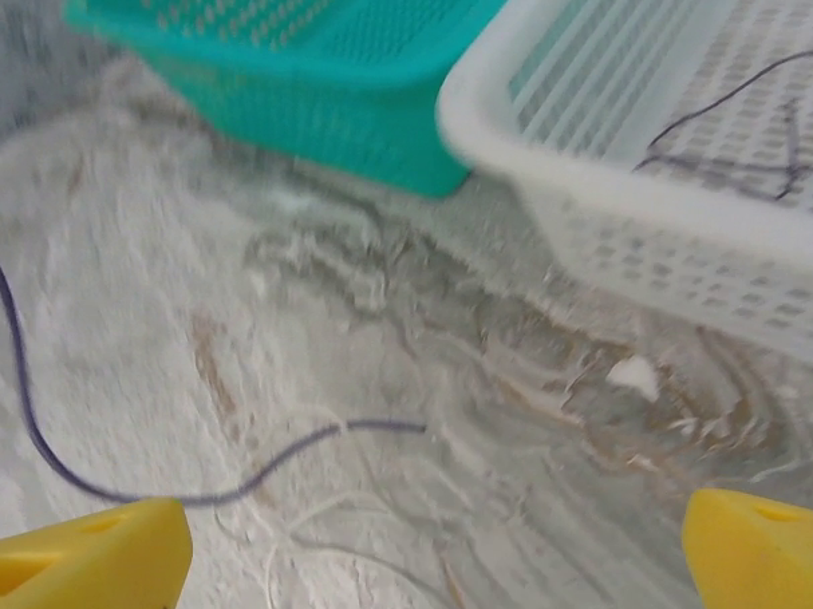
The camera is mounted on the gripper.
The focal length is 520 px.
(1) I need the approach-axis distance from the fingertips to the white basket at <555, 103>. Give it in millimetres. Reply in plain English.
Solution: The forward offset of the white basket at <555, 103> from the gripper's fingertips along the gripper's pointing direction is 169 millimetres.
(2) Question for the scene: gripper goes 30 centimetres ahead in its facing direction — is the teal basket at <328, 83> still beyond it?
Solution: nope
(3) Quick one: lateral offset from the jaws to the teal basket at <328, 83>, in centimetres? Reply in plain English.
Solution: The left/right gap between the gripper fingers and the teal basket at <328, 83> measures 4.0 centimetres to the left.
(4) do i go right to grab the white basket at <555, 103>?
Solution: yep
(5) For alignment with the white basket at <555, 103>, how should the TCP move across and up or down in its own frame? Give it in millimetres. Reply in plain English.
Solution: To line the gripper up with the white basket at <555, 103> in its own frame, it should move 52 millimetres to the right and 62 millimetres up.
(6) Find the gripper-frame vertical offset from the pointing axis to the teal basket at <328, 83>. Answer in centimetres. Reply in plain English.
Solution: In the tool frame, the vertical correction needed to align with the teal basket at <328, 83> is 6.9 centimetres up.
